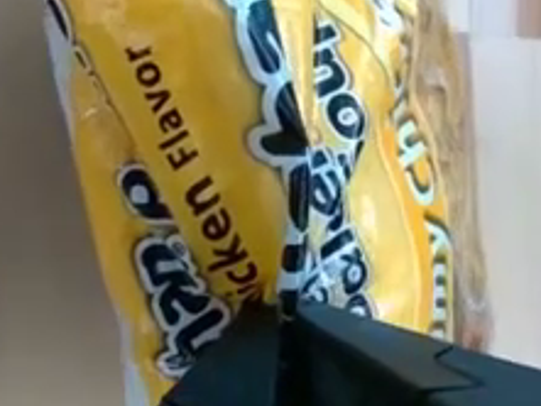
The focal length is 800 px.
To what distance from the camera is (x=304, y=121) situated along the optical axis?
0.336 ft

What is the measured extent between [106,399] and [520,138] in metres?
0.142

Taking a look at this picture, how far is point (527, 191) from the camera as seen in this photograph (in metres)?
0.238

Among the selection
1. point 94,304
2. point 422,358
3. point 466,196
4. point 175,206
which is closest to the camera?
point 422,358

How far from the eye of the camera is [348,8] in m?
0.118

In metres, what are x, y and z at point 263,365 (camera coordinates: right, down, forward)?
(-0.001, 0.017, 0.083)

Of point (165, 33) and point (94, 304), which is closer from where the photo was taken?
point (165, 33)

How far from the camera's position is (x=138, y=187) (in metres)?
0.104

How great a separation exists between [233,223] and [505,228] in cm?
14.8

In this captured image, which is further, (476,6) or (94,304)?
(476,6)

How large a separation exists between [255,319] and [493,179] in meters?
0.146

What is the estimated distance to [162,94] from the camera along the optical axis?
0.098 metres

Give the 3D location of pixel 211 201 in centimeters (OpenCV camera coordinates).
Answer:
(-0.8, 0.0, 10.1)

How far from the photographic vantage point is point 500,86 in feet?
0.749

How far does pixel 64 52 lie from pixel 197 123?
2.0 cm

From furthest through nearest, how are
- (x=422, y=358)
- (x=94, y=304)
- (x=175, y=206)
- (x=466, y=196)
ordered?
(x=466, y=196) → (x=94, y=304) → (x=175, y=206) → (x=422, y=358)

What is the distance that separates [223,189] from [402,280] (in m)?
0.037

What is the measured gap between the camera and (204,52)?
9.7 cm

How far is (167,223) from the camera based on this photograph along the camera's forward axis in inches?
4.08

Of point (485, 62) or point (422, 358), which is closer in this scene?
point (422, 358)

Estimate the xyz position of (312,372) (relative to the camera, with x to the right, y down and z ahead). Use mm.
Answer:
(4, 19, 88)

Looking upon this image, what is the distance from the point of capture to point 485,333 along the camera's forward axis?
0.718 ft
